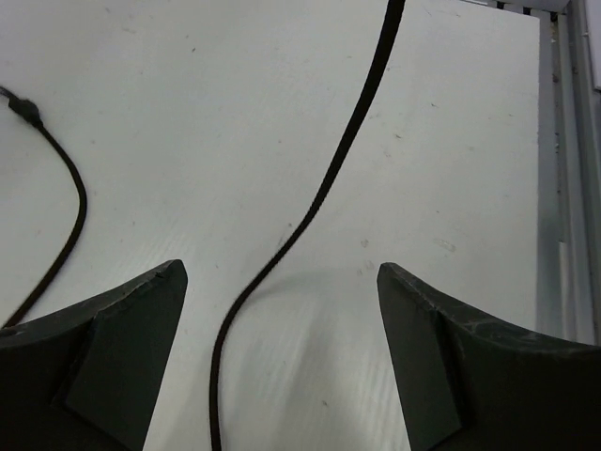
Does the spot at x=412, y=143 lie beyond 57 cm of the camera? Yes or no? No
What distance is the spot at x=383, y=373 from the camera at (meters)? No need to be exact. Approximately 0.19 m
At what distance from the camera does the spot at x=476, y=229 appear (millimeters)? Approximately 240 mm
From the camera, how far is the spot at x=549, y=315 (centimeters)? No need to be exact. Approximately 22 cm
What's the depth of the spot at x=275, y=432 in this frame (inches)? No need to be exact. Approximately 7 in
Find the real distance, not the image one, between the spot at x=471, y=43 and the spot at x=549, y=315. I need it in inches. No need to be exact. Approximately 11 in
